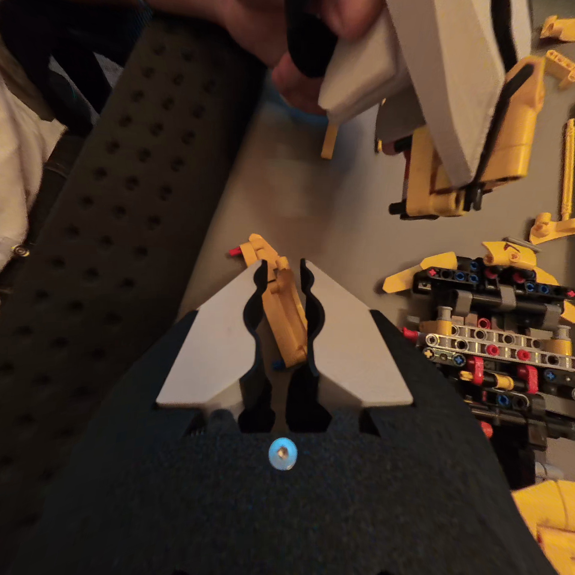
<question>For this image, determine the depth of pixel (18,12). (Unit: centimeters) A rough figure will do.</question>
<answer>22</answer>
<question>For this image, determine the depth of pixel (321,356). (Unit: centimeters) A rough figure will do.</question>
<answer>8</answer>
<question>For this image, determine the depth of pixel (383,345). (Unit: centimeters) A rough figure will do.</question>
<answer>8</answer>
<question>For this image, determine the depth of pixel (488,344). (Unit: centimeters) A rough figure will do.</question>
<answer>13</answer>
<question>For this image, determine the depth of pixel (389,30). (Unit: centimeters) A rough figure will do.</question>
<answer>8</answer>
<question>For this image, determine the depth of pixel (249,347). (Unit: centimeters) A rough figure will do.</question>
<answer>8</answer>
